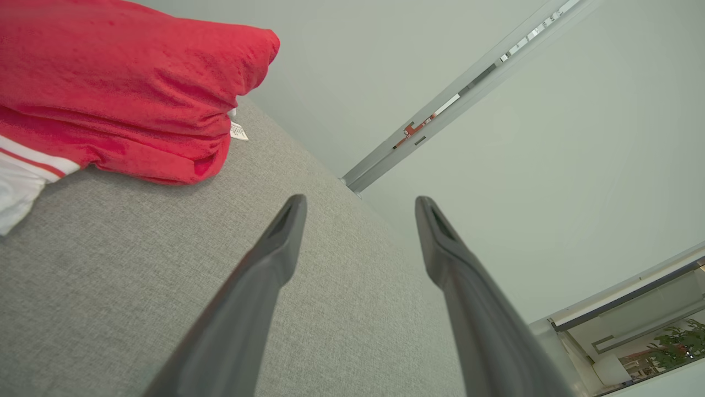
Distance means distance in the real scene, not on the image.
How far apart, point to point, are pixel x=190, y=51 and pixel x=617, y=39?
874mm.
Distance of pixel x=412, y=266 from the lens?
473mm.
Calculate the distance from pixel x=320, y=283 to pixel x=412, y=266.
244mm.
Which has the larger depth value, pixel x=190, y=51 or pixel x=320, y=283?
Pixel x=320, y=283.
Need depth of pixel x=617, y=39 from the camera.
591mm.
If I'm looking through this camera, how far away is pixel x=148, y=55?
174mm.
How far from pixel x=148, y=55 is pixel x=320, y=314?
245mm.
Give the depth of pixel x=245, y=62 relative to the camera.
223mm.
